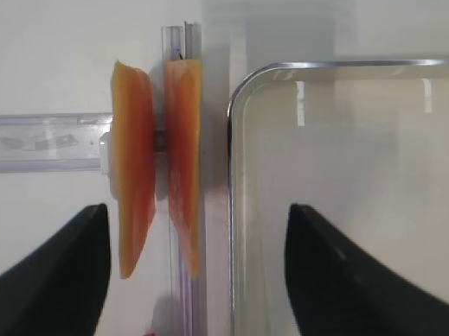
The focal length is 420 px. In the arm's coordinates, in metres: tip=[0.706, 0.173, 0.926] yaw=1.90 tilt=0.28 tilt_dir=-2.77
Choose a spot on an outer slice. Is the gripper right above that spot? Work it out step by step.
Outer slice: at (131, 147)
Going straight down, the gripper lands at: (198, 182)
Offset right in the picture ~ -0.026 m
Offset up in the picture ~ 0.013 m
Picture right, in the arm's axes = (cos(yaw), sin(yaw)) = (cos(1.90), sin(1.90)) = (-0.323, 0.946)
Picture up, in the arm's axes = (-sin(yaw), cos(yaw)) = (-0.946, -0.323)
Move = offset right * picture right + offset up * picture up = -0.026 * (-0.323, 0.946) + 0.013 * (-0.946, -0.323) = (-0.004, -0.029) m
Target = tip + move = (0.706, 0.173) + (-0.004, -0.029) = (0.702, 0.144) m
Distance to move = sqrt((-0.004)**2 + (-0.029)**2) = 0.029 m
Lined up (within 0.02 m)? 0.029 >= 0.02, so no
